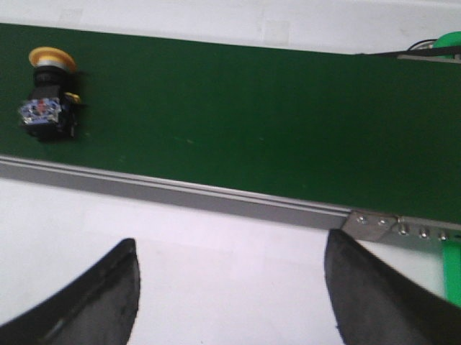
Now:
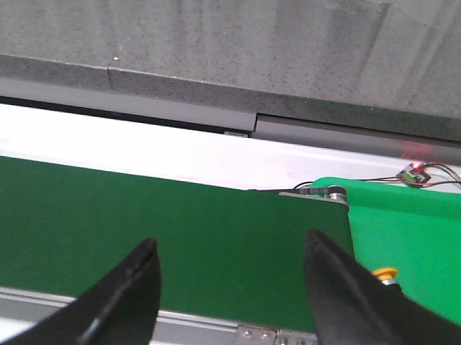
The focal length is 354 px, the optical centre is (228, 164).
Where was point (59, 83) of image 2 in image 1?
out of view
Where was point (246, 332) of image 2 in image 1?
[361, 218]
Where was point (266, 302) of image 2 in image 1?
[383, 187]
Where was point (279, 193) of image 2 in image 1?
[398, 56]
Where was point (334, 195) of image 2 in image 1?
out of view
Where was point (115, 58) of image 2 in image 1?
out of view
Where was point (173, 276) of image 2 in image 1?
[274, 158]
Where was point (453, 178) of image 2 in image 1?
out of view
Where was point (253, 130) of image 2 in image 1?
out of view
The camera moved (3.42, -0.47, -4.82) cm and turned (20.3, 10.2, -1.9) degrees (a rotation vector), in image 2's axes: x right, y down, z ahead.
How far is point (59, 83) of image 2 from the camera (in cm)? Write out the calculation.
Same point in image 1: out of view, so can't triangulate
Depth by eye ≈ 53.9 cm
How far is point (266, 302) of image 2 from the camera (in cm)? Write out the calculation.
Same point in image 1: (383, 187)
Lens distortion: small
Without the rotation = (383, 187) rotated by (-20.3, -10.2, 1.9) degrees = (319, 321)
Parallax in x = 319 - 266 = 53 px
Pixels from centre = 319 - 228 = 91 px
Depth = (focal length × move right - pixels from centre × move ahead) / parallax = (354 × 3.42 - 91 × (-4.82)) / 53 = (1210.68 - (-438.62)) / 53 = 1649.3 / 53 = 31.1 cm
